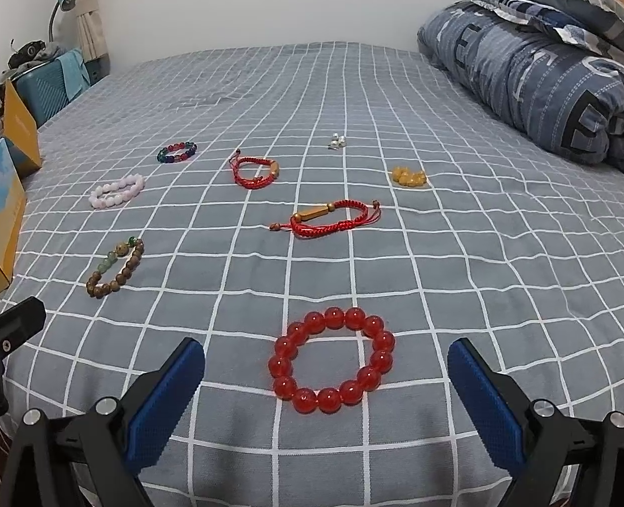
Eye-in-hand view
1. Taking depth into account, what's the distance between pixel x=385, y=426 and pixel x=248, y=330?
0.105 metres
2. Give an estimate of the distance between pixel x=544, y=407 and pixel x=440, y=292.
0.159 metres
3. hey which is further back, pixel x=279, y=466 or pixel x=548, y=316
Pixel x=548, y=316
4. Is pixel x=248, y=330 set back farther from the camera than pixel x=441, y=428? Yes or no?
Yes
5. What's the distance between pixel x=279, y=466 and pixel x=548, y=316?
0.221 metres
